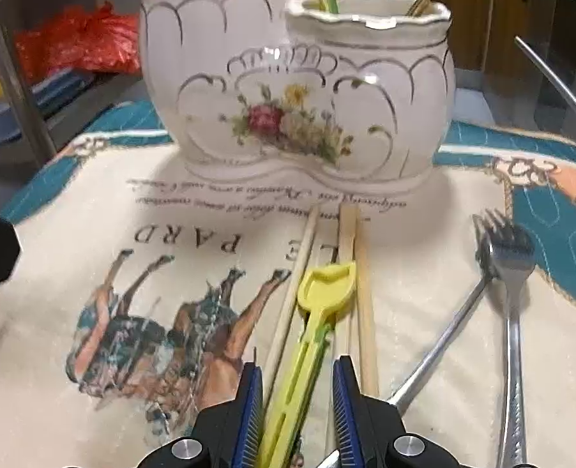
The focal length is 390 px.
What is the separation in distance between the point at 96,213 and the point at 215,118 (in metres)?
0.096

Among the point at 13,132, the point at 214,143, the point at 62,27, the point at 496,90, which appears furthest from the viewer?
the point at 496,90

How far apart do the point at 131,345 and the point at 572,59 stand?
91.6 centimetres

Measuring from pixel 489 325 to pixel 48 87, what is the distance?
2.011 ft

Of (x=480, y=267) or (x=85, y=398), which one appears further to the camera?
(x=480, y=267)

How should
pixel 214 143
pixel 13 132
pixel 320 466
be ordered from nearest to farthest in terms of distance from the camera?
pixel 320 466
pixel 214 143
pixel 13 132

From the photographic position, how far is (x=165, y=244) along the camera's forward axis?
0.195 m

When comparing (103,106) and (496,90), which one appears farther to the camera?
(496,90)

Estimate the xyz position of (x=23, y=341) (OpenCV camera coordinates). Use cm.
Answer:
(-13.1, 4.9, 15.6)

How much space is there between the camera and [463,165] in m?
0.227

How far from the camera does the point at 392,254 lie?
179 mm

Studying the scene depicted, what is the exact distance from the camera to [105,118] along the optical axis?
32.3 cm

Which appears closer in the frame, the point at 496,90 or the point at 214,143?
the point at 214,143

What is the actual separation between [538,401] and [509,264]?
0.194 feet

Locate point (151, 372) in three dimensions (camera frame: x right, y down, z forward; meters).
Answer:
(-0.054, 0.054, 0.142)

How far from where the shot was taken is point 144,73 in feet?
0.634

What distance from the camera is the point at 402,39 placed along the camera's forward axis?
0.490 feet

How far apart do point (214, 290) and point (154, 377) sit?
1.88 inches

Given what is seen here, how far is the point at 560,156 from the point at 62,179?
361mm

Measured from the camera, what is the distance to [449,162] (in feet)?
0.755

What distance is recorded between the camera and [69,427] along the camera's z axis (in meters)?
0.124

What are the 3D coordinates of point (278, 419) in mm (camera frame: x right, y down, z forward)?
(-4, 62, 121)

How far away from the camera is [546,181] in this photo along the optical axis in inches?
8.22
